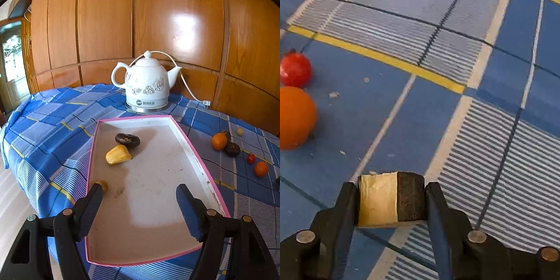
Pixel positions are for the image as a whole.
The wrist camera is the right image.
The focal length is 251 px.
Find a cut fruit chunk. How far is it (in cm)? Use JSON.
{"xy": [391, 197], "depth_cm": 10.6}
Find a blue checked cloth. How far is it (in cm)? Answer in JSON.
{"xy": [538, 123], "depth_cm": 14.8}
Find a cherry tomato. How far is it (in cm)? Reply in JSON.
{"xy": [294, 68], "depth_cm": 16.3}
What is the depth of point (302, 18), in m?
0.210
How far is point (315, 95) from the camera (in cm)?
17.3
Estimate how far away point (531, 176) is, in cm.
13.5
